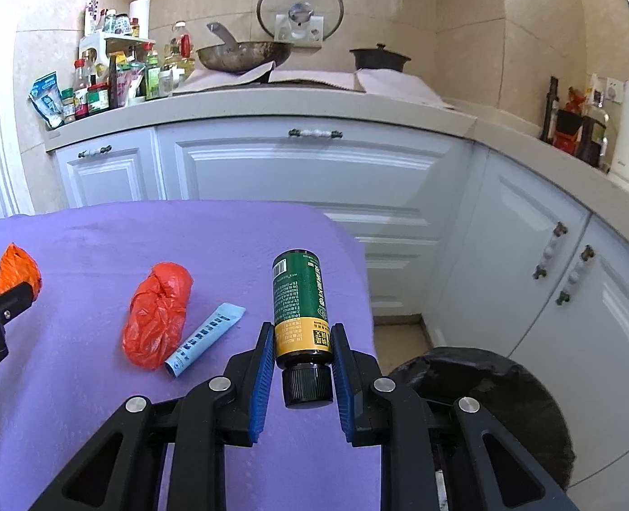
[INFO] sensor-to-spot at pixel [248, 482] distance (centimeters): 11.6
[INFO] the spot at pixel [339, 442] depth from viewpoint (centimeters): 14.1
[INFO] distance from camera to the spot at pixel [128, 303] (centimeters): 22.3
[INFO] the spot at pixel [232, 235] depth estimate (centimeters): 33.3
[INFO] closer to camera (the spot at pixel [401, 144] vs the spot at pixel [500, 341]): spot at pixel [500, 341]
